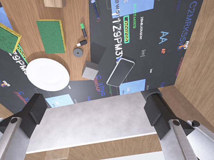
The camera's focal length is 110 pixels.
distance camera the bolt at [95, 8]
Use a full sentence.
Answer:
The range from the camera to the bolt at [95, 8] is 31.1 cm.
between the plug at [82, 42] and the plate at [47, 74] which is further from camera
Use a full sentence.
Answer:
Of the plug at [82, 42] and the plate at [47, 74], the one farther from the camera is the plate.
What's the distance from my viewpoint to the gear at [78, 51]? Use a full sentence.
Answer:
Relative to the camera, the gear at [78, 51] sits at a depth of 38.3 cm.
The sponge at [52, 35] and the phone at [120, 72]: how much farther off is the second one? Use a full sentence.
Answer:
The depth gap between the sponge at [52, 35] and the farther phone at [120, 72] is 15.9 cm.
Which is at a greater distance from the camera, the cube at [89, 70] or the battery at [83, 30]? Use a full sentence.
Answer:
Seen from the camera, of the cube at [89, 70] and the battery at [83, 30] the further one is the cube.
